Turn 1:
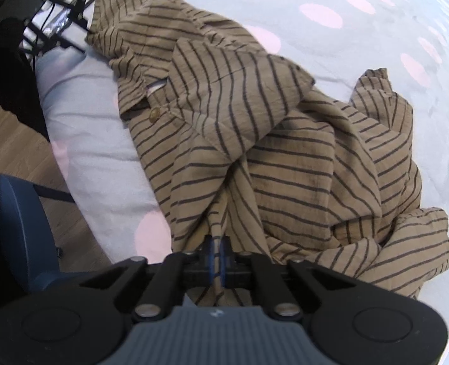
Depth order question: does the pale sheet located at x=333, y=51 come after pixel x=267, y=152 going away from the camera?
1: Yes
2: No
1
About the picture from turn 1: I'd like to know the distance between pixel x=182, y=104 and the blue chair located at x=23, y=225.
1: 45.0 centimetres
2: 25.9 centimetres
2
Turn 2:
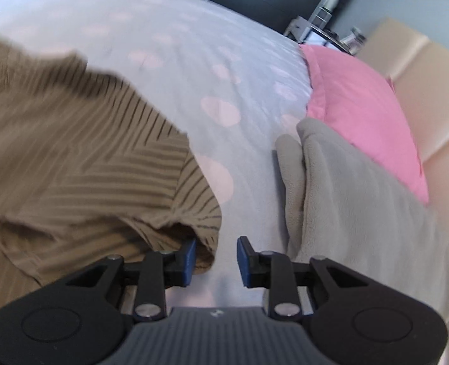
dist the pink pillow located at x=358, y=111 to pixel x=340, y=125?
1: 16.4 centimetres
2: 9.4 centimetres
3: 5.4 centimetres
2
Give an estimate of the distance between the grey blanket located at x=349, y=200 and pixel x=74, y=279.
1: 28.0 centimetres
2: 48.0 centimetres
1
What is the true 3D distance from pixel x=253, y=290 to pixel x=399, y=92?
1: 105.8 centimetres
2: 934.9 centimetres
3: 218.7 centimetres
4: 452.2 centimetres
1
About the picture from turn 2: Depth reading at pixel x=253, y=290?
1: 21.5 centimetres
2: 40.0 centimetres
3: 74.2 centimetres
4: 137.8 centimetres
1
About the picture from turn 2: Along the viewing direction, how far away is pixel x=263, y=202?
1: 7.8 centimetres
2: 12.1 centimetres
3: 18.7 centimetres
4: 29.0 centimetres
4
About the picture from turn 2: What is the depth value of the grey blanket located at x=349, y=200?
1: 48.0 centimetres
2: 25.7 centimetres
2
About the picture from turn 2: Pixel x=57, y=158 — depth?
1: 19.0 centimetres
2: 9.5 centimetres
1
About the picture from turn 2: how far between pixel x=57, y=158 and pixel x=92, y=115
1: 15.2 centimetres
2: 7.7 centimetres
2
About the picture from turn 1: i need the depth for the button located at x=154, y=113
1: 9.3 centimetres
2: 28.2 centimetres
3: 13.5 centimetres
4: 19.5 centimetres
4
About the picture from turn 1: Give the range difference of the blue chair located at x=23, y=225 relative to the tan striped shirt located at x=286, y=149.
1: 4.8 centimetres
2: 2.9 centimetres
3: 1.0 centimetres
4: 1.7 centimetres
2
